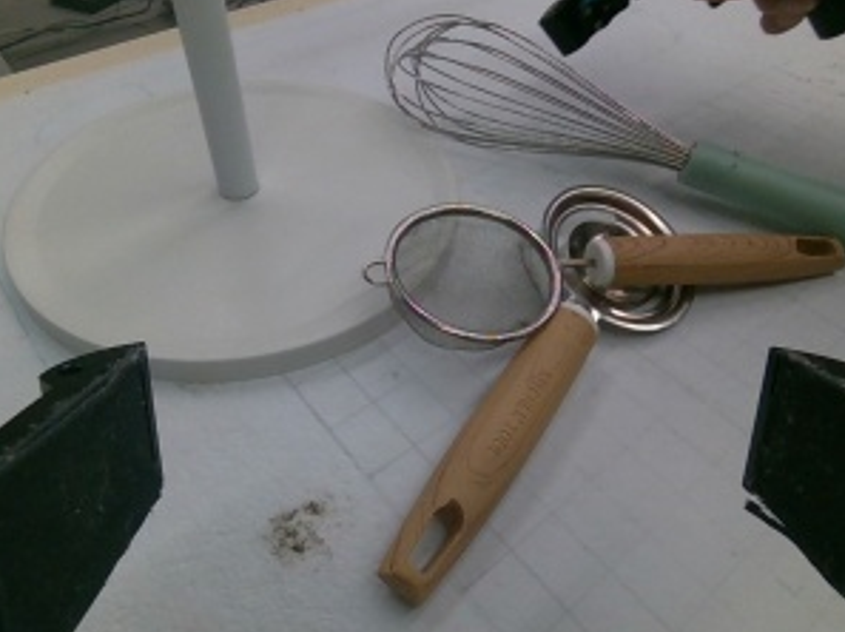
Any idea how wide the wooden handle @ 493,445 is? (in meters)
Approximately 0.021 metres
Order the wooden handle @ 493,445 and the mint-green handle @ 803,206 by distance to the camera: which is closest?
The wooden handle
